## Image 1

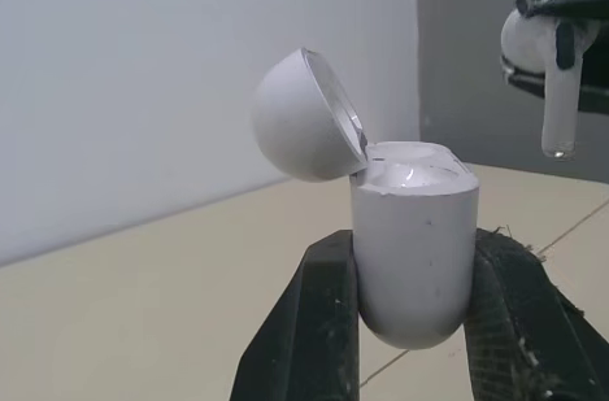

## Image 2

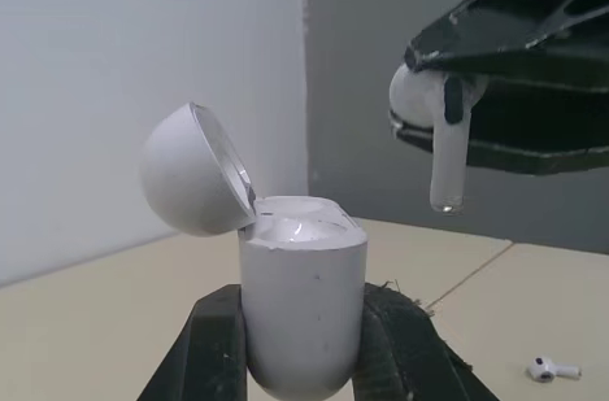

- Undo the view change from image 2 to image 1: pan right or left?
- right
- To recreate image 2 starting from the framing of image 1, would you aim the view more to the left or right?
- right
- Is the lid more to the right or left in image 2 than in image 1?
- left
